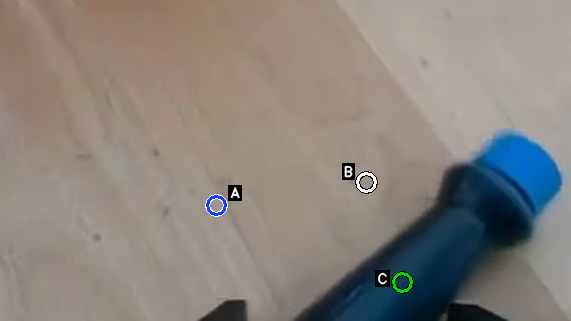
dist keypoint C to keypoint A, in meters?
Around 0.038 meters.

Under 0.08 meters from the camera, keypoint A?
No.

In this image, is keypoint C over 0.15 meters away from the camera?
No.

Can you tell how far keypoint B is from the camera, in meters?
Around 0.106 meters.

